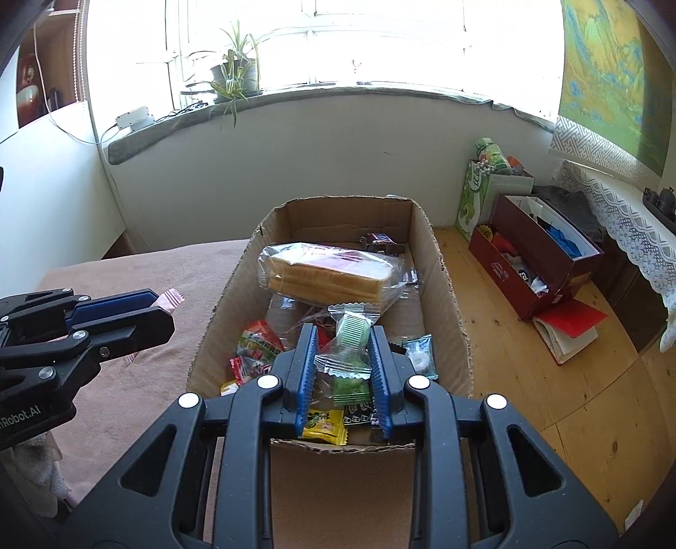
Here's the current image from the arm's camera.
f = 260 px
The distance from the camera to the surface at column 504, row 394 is 15.3in.
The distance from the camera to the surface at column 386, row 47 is 38.5in.
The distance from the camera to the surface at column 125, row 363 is 7.9in.
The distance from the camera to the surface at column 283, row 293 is 8.1in.
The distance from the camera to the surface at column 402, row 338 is 8.6in.
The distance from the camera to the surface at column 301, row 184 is 27.5in.
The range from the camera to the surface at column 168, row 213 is 27.5in.
